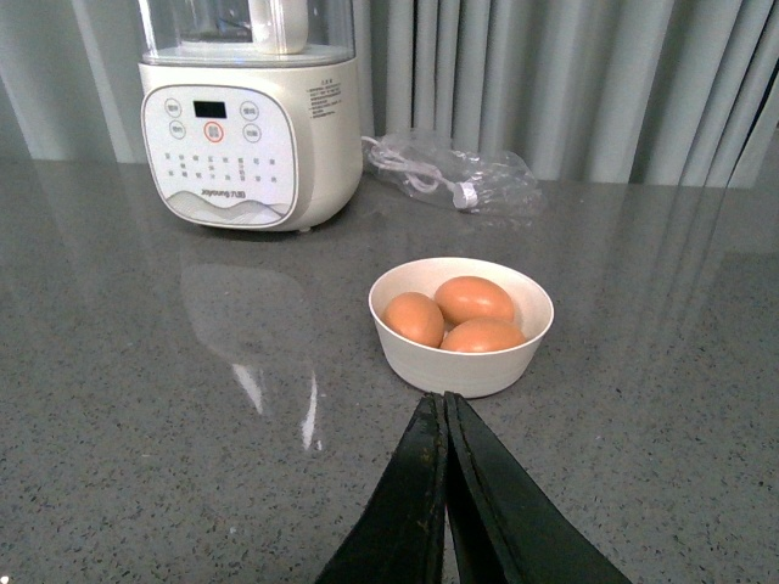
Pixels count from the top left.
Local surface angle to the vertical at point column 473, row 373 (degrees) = 16°
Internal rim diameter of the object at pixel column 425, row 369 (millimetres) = 111 millimeters
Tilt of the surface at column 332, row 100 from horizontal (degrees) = 88°
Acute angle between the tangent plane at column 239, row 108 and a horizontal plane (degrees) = 89°
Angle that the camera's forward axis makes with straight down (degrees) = 60°
